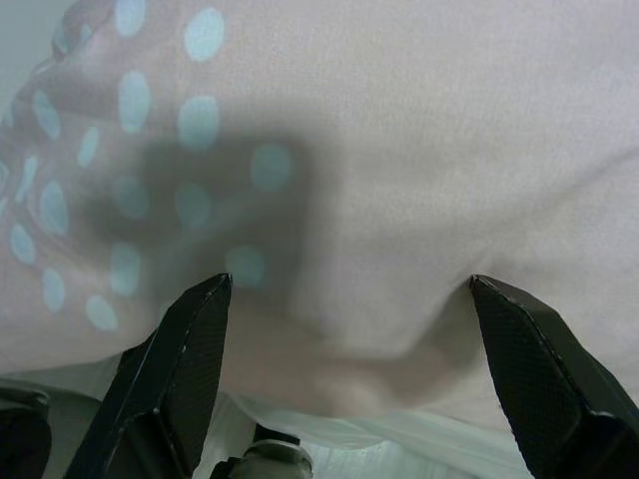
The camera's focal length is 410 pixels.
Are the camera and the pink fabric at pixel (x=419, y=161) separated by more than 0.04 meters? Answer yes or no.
yes

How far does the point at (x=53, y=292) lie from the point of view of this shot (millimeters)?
136 millimeters

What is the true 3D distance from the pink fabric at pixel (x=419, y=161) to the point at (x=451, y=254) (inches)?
1.0 inches

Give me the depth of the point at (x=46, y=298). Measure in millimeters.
138 millimeters

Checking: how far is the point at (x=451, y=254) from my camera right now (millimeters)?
100 millimeters

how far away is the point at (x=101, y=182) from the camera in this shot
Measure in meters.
0.116 meters

